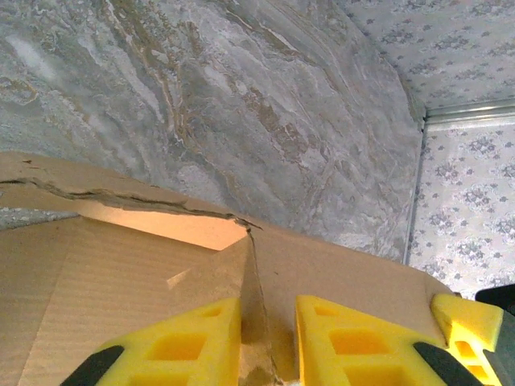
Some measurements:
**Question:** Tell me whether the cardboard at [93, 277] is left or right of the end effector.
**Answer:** left

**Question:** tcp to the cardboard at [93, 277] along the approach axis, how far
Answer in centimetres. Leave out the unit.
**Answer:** 11.1

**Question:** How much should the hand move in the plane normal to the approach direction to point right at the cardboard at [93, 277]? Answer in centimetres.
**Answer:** left 12.6, down 8.3

